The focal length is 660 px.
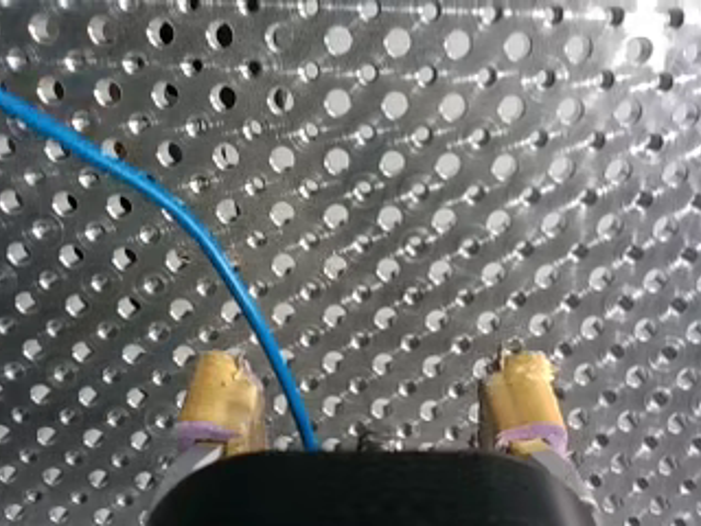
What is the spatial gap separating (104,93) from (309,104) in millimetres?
72

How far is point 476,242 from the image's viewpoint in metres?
0.244

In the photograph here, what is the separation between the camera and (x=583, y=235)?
9.43 inches

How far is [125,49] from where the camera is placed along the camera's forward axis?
22.7 cm

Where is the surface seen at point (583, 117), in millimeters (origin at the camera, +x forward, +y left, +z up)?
(226, -80, 50)

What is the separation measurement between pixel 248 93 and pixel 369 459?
0.169 meters

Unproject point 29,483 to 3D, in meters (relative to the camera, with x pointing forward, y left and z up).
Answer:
(0.286, 0.138, -0.095)

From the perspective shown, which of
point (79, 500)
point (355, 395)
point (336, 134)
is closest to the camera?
point (336, 134)

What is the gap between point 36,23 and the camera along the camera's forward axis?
8.91 inches

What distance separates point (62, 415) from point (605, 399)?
223 mm

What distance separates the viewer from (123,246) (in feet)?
0.818

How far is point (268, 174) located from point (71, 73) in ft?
0.243

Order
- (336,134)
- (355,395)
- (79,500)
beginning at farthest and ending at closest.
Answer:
(79,500) → (355,395) → (336,134)

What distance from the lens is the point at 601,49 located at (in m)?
0.219

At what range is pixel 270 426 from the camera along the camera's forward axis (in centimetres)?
27.3

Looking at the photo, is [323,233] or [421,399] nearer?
[323,233]

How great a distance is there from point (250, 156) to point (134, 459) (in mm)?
140

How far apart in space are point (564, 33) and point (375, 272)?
104 millimetres

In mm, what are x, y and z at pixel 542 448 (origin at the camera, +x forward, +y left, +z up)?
(112, -33, -32)

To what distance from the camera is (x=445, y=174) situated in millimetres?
235

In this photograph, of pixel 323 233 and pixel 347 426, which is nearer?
pixel 323 233

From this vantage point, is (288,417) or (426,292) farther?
(288,417)

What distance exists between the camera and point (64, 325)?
0.262 m
